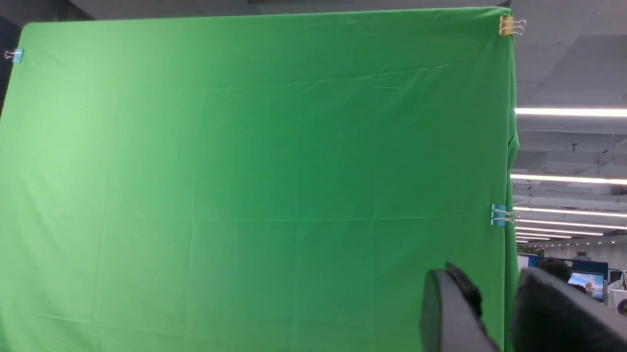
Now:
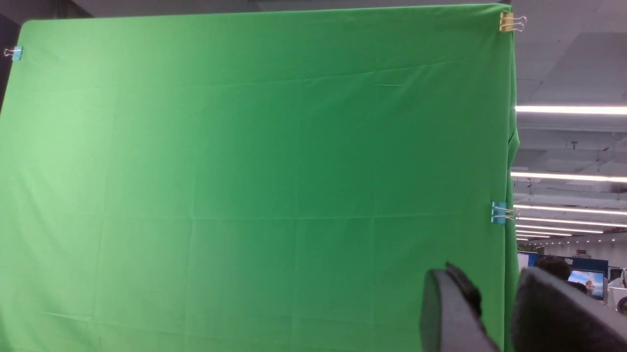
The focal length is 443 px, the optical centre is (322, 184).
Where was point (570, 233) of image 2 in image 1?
[570, 236]
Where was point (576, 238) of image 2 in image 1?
[576, 240]
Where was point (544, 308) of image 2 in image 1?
on the gripper
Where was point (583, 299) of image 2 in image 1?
on the gripper
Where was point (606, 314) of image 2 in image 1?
on the gripper
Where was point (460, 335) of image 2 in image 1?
on the gripper
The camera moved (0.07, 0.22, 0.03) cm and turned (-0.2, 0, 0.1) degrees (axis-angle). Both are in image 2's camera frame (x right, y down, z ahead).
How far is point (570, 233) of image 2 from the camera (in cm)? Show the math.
Match in image 1: (570, 236)
Lens distortion: small
With the camera's turn undone = (570, 236) rotated by (0.2, 0, -0.1) degrees = (570, 234)
Disparity in y = 234 - 233 = 1 px, too small to triangulate
Estimated depth: about 446.5 cm
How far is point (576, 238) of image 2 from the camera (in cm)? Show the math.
Match in image 1: (576, 240)
Lens distortion: small
With the camera's turn undone = (576, 240) rotated by (0.2, 0, -0.1) degrees = (576, 238)
Disparity in x = 576 - 576 = 0 px, too small to triangulate
Estimated depth: about 444.8 cm
